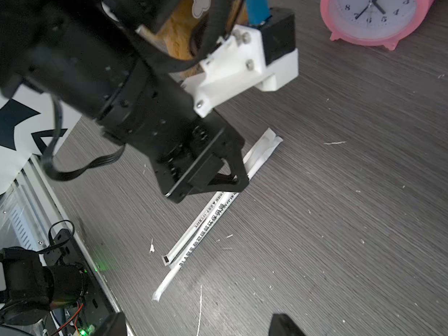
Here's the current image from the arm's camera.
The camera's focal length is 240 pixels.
Do we move right or left to line up with the pink alarm clock?
Answer: right
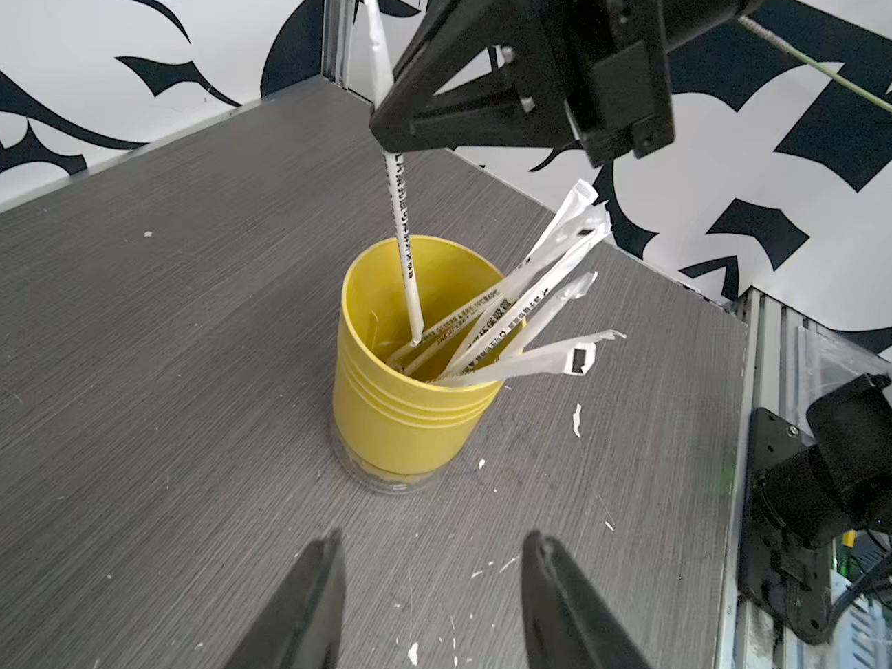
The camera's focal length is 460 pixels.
Do we move right or left to line up with the yellow cup?
Answer: left
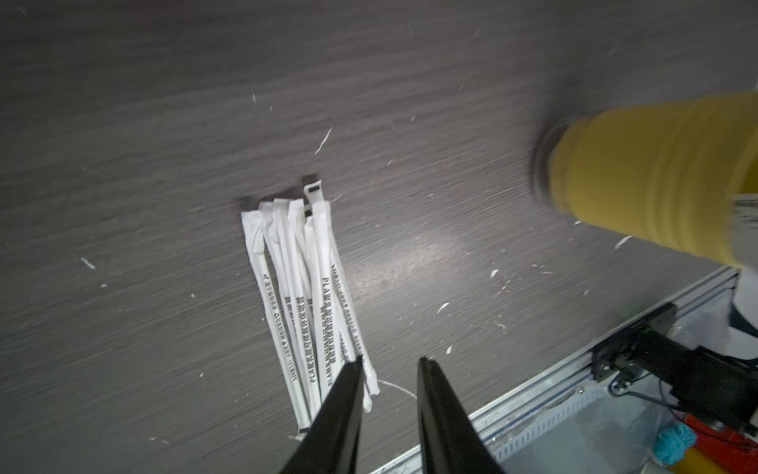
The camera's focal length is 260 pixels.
Do we move right or left to line up with the yellow cup @ (646, 170)?
Answer: right
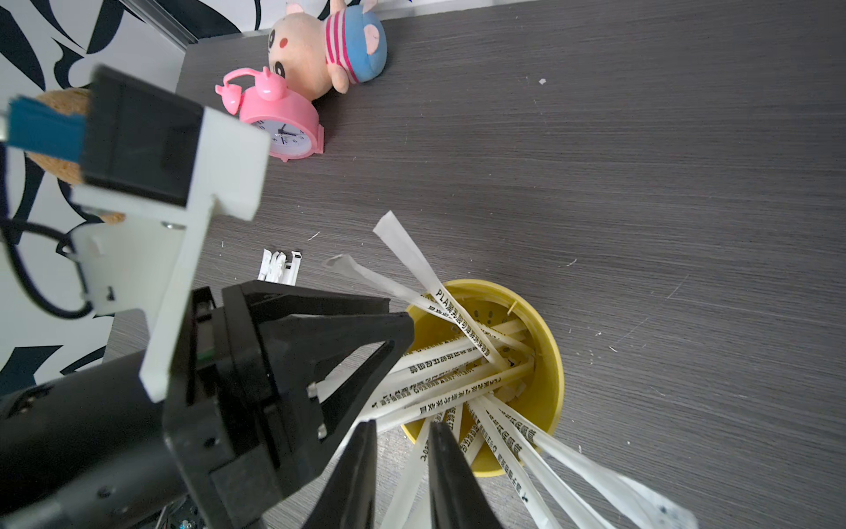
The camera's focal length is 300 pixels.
Do we move right or left to line up with the pink alarm clock?
Answer: left
